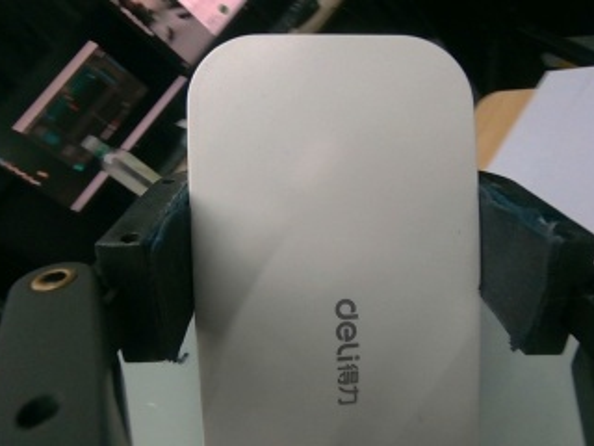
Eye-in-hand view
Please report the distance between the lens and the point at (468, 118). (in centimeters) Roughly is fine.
9 cm
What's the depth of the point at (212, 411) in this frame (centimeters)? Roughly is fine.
9 cm
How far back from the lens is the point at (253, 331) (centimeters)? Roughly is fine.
9 cm
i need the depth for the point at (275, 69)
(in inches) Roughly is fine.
3 in
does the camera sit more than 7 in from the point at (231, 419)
no
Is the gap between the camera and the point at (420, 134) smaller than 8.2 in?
yes
